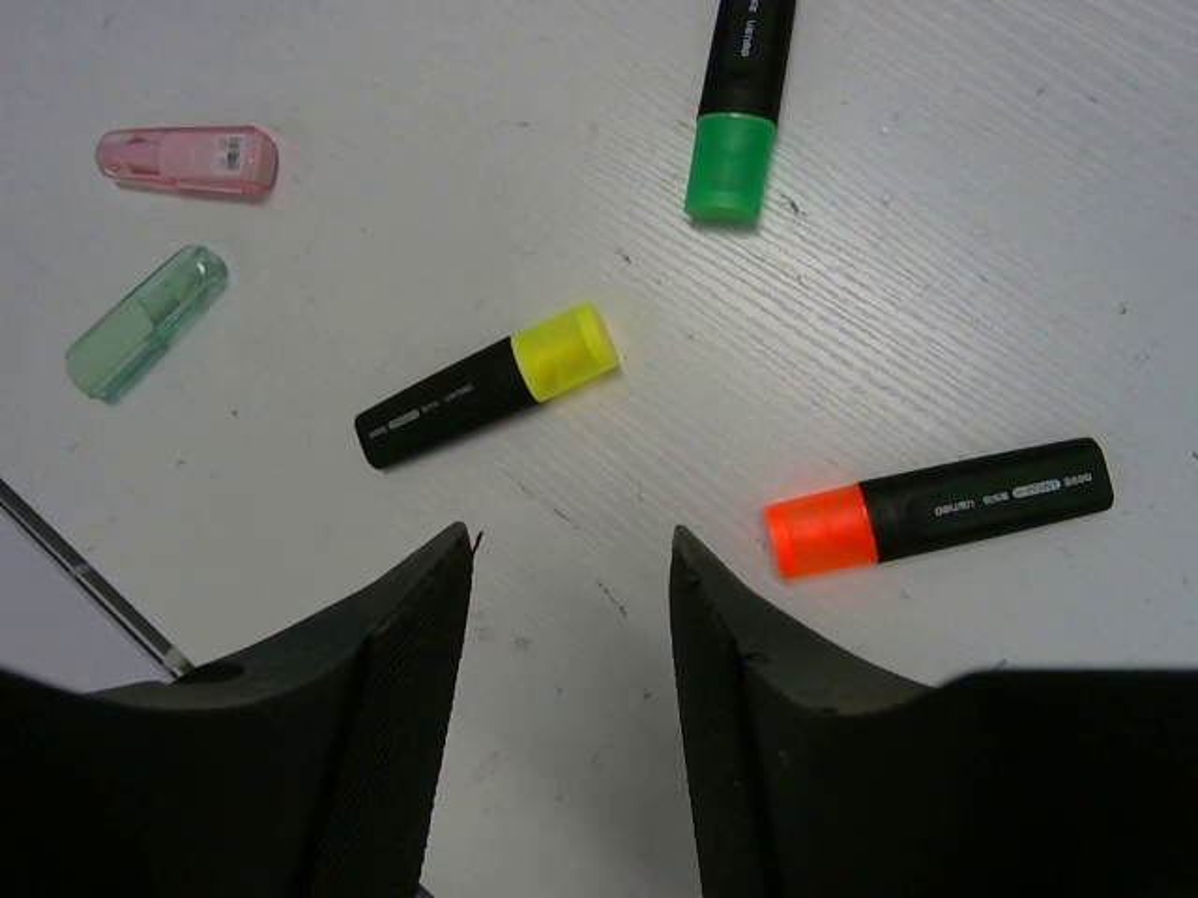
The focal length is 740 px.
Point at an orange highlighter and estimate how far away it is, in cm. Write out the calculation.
Pixel: (959, 504)
Opposite edges: (774, 542), (1107, 471)
Size in pixels = sqrt((1107 - 774)^2 + (542 - 471)^2) = 340 px
True size ≈ 10.4 cm
Depth = focal length * true size / size in pixels = 740 * 10.4 / 340 = 22.6 cm
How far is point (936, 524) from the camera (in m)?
0.232
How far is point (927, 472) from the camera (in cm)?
23.8
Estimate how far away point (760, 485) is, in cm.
25.9
